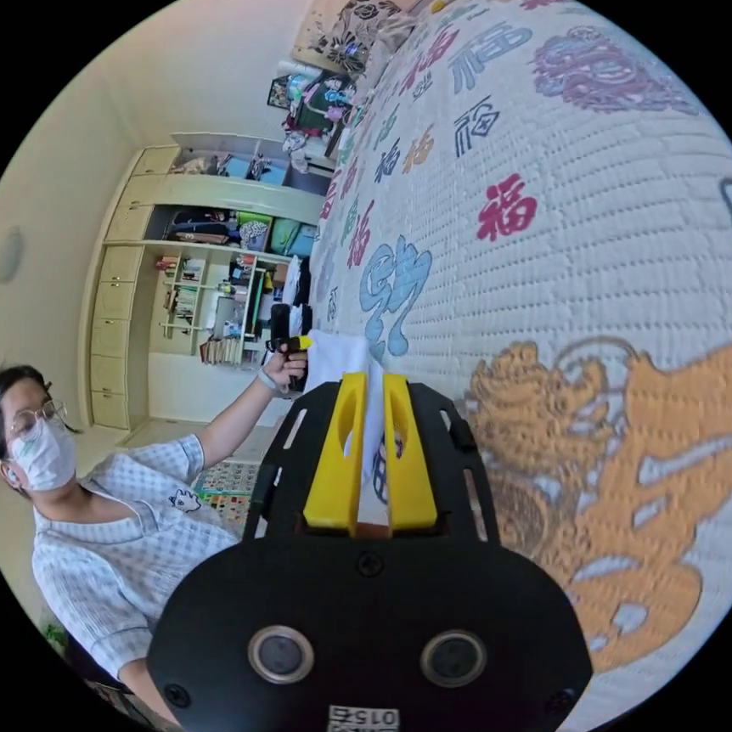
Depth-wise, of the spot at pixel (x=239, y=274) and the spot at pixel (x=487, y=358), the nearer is the spot at pixel (x=487, y=358).
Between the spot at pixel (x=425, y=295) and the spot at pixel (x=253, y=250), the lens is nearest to the spot at pixel (x=425, y=295).
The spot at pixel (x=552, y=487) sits 9.2 centimeters from the camera.
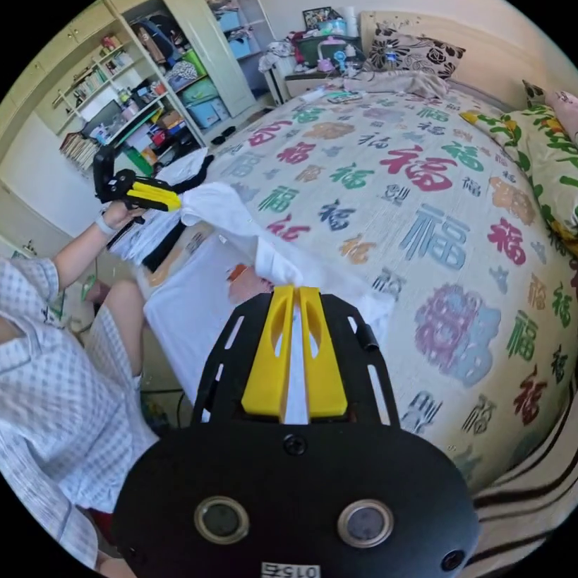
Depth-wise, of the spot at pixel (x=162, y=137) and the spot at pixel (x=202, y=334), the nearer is the spot at pixel (x=202, y=334).
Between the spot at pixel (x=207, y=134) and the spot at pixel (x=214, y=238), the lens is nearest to the spot at pixel (x=214, y=238).
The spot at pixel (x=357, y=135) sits 66.2 centimeters from the camera.
